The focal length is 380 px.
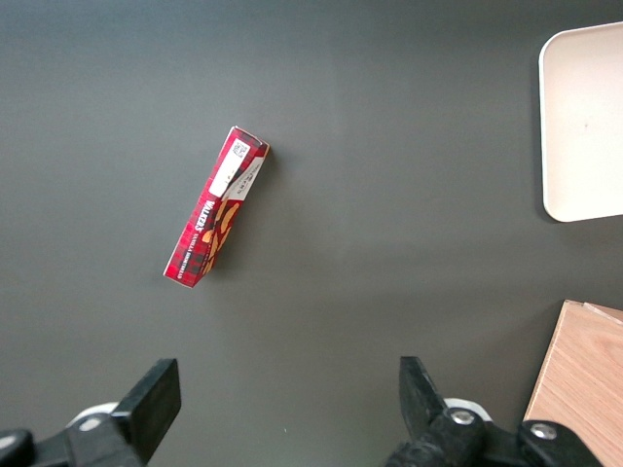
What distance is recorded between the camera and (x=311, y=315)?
23.42 inches

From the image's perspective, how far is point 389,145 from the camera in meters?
0.550

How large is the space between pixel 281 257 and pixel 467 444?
49.9cm

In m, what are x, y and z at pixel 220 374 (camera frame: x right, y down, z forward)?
(-0.152, 0.220, 0.610)

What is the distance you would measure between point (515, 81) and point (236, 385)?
2.059ft

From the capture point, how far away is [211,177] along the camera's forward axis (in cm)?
45.7

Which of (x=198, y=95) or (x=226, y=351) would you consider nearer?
(x=198, y=95)

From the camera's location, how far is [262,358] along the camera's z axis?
60.6 cm

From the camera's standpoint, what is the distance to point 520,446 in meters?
0.092

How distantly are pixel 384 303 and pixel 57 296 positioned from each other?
20.04 inches

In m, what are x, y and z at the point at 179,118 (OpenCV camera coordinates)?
(-0.194, -0.173, 0.541)

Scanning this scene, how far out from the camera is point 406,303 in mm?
591

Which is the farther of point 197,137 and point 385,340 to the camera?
point 385,340

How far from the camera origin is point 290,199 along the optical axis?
0.564m

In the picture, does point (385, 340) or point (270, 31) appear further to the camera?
point (385, 340)

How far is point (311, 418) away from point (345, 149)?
440 millimetres

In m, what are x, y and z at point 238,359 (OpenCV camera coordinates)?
(-0.123, 0.195, 0.606)

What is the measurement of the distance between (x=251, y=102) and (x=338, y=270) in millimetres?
279

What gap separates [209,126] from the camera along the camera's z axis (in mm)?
543

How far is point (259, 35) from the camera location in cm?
52.2

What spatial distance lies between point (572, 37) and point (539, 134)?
5.22 inches
